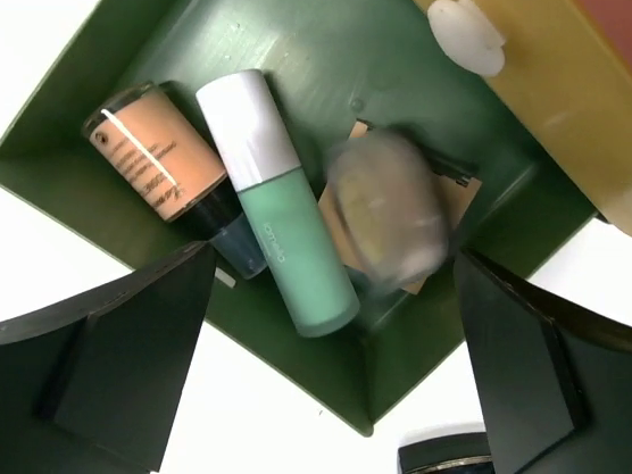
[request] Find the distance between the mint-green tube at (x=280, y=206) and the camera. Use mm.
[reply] 186 millimeters
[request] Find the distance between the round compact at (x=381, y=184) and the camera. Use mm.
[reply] 194 millimeters
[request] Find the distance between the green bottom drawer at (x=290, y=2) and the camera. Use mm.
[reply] 199 millimeters
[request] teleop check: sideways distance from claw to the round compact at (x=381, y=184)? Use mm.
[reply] right by 19 millimeters
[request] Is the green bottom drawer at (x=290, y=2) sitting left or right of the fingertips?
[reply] left
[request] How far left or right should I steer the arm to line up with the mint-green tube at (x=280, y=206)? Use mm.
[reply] left by 23 millimeters
